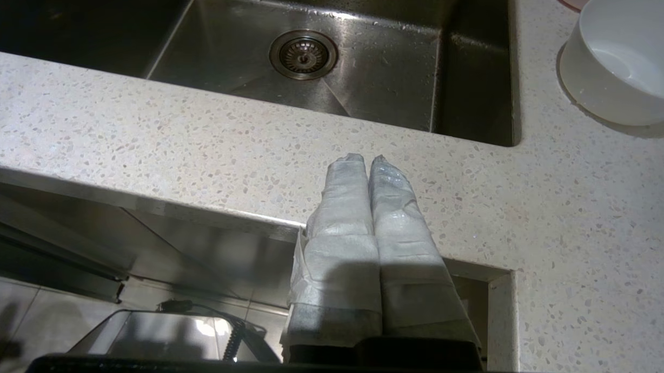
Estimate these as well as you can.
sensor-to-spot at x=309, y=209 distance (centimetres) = 24.0
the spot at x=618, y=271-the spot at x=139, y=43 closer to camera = spot at x=618, y=271
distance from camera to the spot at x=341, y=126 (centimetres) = 27.4
